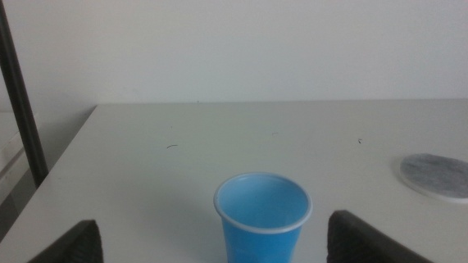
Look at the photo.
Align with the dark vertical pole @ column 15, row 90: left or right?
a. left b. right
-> a. left
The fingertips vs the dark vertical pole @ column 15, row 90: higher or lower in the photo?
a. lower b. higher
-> a. lower
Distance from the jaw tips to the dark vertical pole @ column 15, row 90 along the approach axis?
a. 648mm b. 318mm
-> b. 318mm
